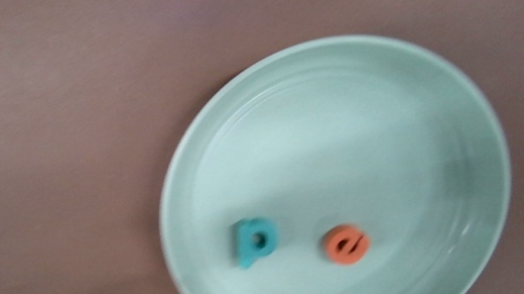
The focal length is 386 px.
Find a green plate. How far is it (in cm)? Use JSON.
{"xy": [450, 124], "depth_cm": 21.5}
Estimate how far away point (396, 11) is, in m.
0.208
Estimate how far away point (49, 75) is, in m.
0.216
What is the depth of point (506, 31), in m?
0.212
